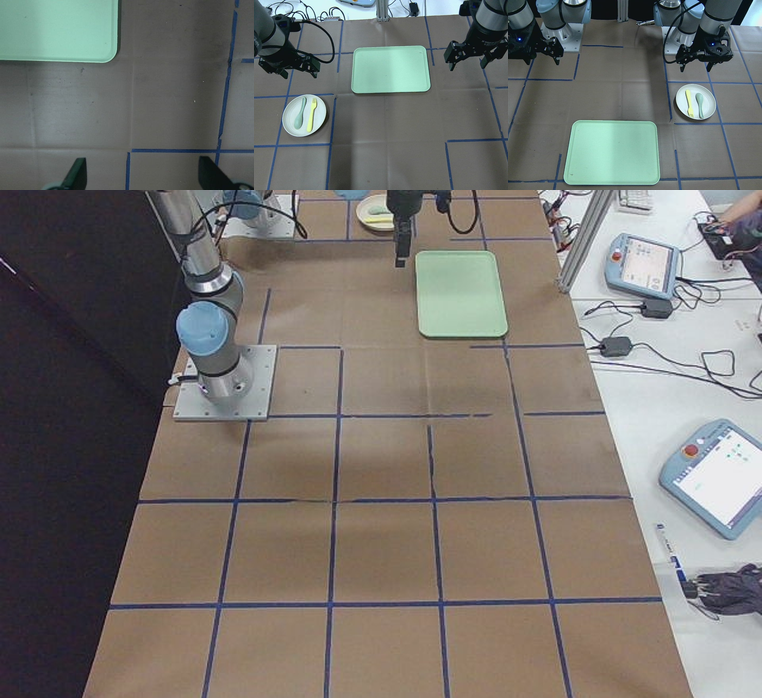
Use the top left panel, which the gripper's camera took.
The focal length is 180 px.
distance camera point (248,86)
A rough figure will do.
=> 445 millimetres
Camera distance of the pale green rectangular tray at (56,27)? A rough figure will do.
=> 413 millimetres
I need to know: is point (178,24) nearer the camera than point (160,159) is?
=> yes
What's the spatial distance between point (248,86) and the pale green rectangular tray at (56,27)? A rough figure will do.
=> 472 millimetres
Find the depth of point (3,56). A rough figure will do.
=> 423 millimetres
